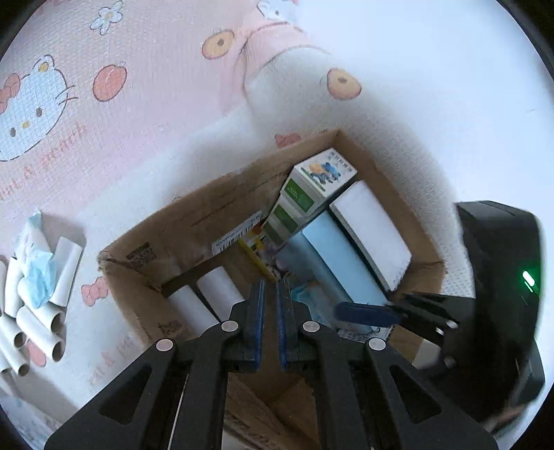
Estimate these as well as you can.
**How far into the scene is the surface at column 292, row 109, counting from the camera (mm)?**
Looks like 299mm.

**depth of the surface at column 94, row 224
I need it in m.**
It's about 0.260m away.

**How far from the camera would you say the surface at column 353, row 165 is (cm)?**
I'd estimate 26.6cm.

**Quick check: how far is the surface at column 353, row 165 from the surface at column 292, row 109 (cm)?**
Close to 13.4cm.

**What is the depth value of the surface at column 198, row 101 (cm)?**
Looks like 34.7cm.

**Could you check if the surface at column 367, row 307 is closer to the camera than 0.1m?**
no

